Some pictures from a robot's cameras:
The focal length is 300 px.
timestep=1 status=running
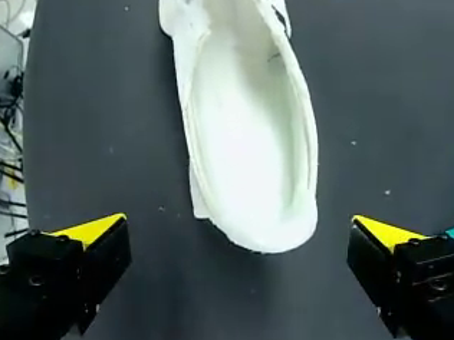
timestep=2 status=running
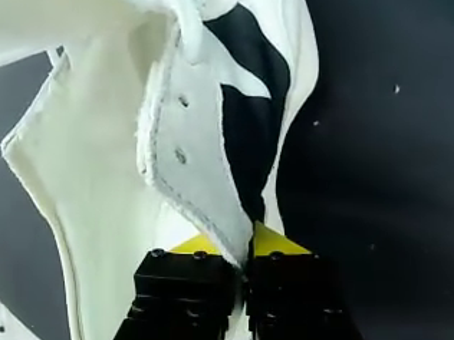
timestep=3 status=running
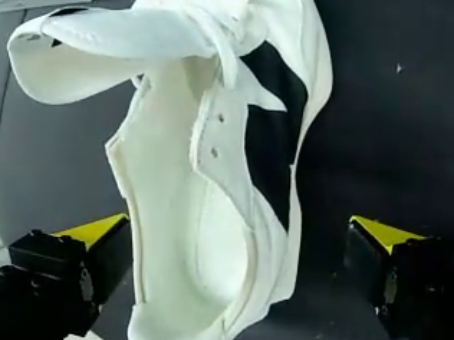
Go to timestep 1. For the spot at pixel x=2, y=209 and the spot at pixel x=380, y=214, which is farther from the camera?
the spot at pixel x=2, y=209
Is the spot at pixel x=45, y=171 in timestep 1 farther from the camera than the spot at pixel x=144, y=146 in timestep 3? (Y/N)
Y
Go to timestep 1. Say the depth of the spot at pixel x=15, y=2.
37.9 inches
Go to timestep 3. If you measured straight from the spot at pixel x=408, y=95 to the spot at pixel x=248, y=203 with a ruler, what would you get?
5.6 inches
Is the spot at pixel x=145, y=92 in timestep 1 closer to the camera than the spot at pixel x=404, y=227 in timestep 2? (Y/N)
N
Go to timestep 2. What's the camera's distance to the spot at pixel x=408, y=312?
6.9 inches
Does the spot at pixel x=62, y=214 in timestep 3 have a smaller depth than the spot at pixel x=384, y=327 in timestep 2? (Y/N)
N
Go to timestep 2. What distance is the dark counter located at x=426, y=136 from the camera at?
6.8 inches
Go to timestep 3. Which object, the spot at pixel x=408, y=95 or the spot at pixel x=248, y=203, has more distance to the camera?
the spot at pixel x=408, y=95
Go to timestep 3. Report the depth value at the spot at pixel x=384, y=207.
7.5 inches
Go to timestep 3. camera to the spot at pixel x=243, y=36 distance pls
5.6 inches
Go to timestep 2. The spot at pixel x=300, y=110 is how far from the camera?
7.7 inches
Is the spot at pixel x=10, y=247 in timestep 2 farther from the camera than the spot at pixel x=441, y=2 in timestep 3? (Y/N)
Y
